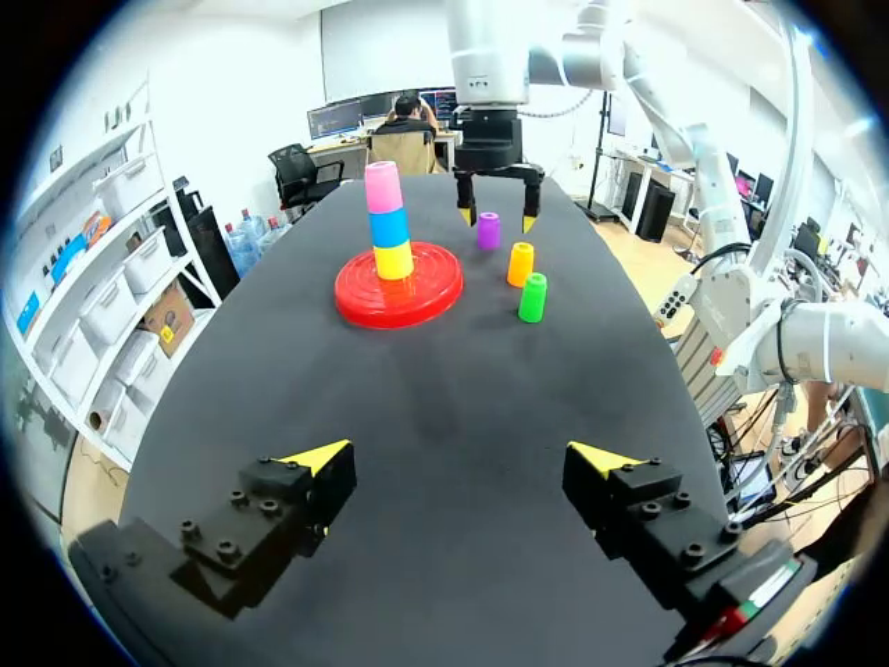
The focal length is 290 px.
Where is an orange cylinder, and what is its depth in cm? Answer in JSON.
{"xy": [522, 250], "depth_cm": 35.0}
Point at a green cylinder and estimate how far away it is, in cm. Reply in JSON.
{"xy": [532, 302], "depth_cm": 31.4}
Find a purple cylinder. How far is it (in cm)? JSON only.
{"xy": [489, 221], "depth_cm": 42.4}
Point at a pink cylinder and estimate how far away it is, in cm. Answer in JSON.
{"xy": [381, 174], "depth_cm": 26.9}
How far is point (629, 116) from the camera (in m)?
2.143
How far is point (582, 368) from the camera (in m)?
0.283
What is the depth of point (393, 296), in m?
0.337
